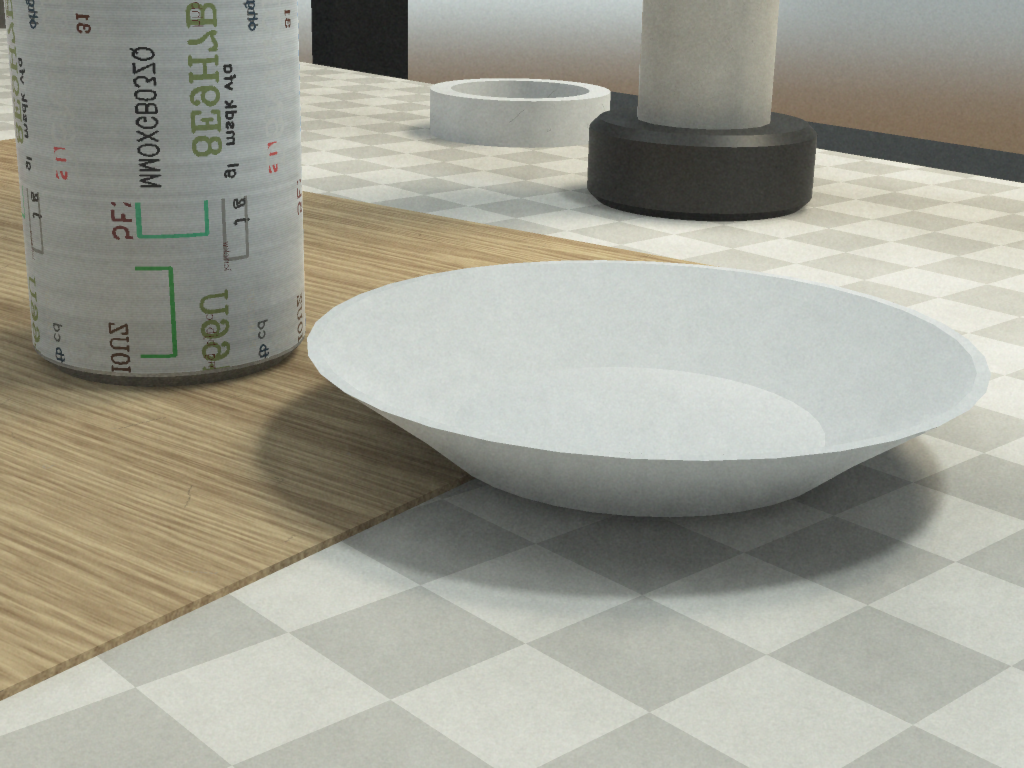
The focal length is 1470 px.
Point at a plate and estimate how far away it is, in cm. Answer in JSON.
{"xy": [647, 379], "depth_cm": 38.3}
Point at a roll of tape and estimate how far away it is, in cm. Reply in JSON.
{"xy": [516, 114], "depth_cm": 76.1}
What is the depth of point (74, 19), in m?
0.35
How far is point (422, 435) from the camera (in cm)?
30.1
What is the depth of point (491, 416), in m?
0.35
